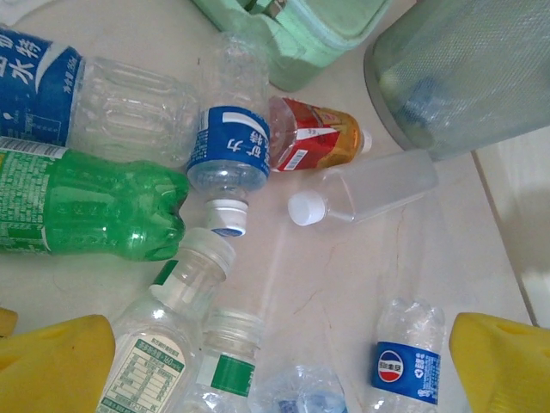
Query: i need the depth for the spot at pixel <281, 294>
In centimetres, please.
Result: The spot at pixel <281, 294> sits about 29.5 centimetres away.
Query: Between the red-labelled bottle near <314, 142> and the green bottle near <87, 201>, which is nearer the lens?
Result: It looks like the green bottle is nearer.
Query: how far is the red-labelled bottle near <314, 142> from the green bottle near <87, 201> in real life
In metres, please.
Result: Somewhere around 0.183 metres.
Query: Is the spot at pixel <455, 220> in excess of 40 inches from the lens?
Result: No
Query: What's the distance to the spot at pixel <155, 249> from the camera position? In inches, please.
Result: Close to 7.6 inches.
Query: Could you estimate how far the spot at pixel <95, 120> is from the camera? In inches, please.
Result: About 7.5 inches.
